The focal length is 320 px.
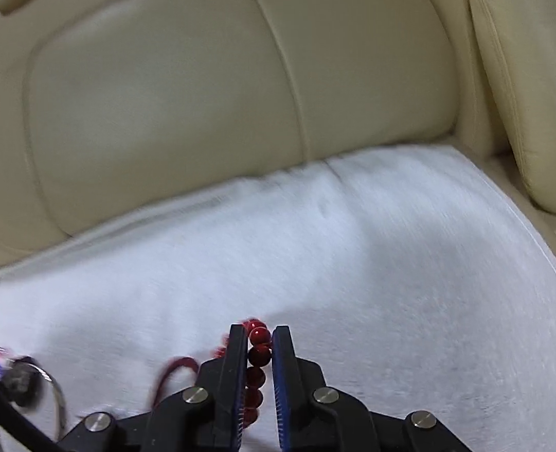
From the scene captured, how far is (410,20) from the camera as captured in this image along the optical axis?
27.9 cm

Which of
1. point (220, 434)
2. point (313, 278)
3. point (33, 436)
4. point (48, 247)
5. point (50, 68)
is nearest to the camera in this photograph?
point (33, 436)

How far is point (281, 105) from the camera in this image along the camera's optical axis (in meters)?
0.272

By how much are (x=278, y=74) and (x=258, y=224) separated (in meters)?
0.138

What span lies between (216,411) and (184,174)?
0.800 ft

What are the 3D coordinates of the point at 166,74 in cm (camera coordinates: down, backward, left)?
(-14.2, -25.6, 9.9)

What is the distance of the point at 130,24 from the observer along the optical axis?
9.82 inches

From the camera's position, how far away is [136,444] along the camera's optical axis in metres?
0.058

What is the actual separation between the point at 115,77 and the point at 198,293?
8.65 inches

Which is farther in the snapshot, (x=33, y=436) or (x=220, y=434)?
(x=220, y=434)

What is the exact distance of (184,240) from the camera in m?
0.258

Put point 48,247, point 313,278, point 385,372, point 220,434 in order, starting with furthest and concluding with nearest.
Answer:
point 48,247 → point 313,278 → point 385,372 → point 220,434

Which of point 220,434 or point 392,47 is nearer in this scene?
point 220,434

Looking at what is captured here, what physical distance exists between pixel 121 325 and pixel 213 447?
7.12 inches

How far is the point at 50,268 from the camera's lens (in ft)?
0.936

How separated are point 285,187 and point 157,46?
18.4 cm

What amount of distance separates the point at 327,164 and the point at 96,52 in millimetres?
262

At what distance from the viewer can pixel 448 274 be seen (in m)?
0.181

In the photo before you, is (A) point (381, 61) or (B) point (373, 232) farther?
(A) point (381, 61)

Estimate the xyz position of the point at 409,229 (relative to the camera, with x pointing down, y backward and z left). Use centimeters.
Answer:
(0.2, -21.4, -9.4)

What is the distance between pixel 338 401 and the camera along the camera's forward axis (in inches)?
2.87

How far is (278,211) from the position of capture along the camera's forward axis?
0.255 m

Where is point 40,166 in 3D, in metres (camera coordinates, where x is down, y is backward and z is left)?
(-0.070, -0.265, 0.251)
